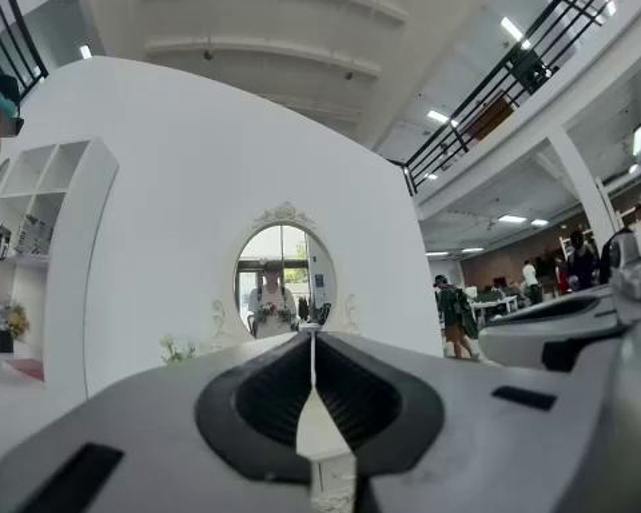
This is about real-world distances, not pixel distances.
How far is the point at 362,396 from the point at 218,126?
138.3 centimetres

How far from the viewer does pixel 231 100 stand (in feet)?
3.49

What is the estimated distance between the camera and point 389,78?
3.37 m

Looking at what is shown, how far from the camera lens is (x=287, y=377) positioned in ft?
0.28

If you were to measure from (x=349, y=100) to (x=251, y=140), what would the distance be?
15.064 feet

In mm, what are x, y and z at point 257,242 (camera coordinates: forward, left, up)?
(889, 289, 61)

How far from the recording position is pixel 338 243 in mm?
989

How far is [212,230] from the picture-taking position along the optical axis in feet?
2.69

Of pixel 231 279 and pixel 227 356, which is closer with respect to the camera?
pixel 227 356

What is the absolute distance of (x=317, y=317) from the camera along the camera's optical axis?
2.929 feet

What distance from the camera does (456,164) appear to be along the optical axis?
240.3 cm

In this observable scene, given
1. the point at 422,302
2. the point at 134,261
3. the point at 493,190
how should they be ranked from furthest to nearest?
1. the point at 493,190
2. the point at 422,302
3. the point at 134,261

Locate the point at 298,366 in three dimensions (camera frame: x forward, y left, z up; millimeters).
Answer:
(97, 11, -56)

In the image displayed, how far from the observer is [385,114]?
3833 mm

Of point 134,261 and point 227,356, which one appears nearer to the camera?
point 227,356

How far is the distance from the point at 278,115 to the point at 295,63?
366.7cm

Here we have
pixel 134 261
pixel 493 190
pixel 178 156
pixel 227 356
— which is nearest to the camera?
pixel 227 356

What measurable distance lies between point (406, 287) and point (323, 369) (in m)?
1.09

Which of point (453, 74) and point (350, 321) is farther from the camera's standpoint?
point (453, 74)

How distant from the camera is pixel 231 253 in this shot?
0.82 meters

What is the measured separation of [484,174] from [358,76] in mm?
3602

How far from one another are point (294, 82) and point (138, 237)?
472.7 cm

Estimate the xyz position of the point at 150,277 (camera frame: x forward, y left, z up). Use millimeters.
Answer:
(692, 712, -106)
